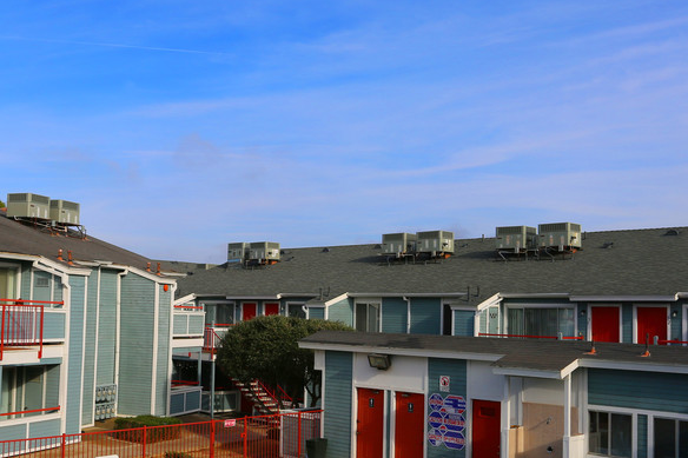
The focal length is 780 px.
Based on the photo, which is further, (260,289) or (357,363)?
(260,289)

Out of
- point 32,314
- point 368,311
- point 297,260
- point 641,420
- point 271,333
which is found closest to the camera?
point 641,420

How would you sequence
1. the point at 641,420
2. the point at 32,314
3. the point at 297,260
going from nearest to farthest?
the point at 641,420 → the point at 32,314 → the point at 297,260

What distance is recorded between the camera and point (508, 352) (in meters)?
19.7

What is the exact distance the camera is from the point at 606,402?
59.4ft

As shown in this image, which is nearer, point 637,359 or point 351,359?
point 637,359

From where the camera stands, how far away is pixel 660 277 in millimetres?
30284

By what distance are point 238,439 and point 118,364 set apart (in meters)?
6.93

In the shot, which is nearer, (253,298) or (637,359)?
(637,359)

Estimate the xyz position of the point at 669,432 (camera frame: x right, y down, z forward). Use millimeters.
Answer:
(6868, 4362, 17248)

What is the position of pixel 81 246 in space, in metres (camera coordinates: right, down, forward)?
(-10.53, 0.71, 30.46)

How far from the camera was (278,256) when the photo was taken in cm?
4630

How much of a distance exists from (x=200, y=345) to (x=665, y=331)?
58.8 feet

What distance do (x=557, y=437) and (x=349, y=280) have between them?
2136cm

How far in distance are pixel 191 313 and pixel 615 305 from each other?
1667cm

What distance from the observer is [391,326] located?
36.1 metres

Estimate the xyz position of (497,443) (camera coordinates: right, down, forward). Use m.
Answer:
(3.78, 5.34, 19.66)

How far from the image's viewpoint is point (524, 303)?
3272 centimetres

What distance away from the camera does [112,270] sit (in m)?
29.7

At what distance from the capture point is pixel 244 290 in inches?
1627

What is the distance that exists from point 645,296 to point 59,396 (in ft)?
66.9

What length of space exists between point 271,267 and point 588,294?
1990 cm

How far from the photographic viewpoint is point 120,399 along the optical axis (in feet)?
98.2
